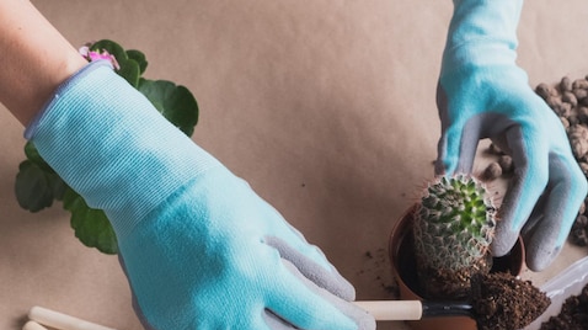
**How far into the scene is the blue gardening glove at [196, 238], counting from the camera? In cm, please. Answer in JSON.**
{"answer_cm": 57.7}

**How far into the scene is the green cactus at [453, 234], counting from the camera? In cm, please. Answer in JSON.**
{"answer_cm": 59.3}

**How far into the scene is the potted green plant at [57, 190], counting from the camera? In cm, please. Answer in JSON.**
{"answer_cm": 70.4}

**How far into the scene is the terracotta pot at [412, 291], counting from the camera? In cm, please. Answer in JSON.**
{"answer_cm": 64.9}

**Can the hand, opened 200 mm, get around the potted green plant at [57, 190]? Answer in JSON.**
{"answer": true}

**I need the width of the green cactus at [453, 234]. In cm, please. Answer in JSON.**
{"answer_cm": 4.6}

